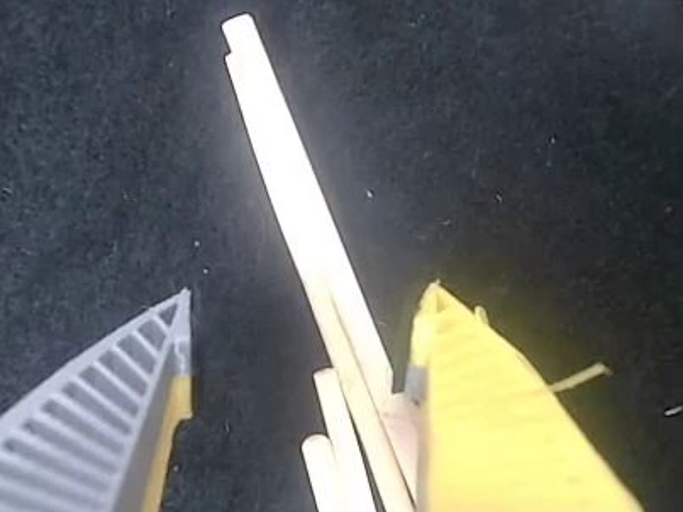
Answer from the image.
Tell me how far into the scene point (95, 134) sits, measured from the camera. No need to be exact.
15 cm.
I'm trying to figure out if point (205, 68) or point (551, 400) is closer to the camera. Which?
Point (551, 400).
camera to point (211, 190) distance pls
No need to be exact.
15 cm.
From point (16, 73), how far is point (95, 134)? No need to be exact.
2 cm.
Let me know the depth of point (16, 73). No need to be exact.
14 cm.
